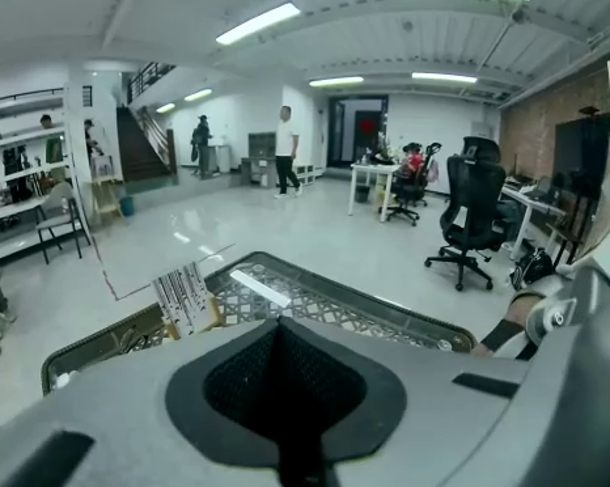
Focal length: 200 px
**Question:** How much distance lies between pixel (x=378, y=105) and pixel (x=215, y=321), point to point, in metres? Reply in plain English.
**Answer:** Estimated: 6.44 m.

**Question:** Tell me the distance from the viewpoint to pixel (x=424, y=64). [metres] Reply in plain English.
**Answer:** 2.67 m or so.

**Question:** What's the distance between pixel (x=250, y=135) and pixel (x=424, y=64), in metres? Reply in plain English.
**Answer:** I get 4.00 m.

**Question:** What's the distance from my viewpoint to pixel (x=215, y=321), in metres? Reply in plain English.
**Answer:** The depth is 0.35 m.

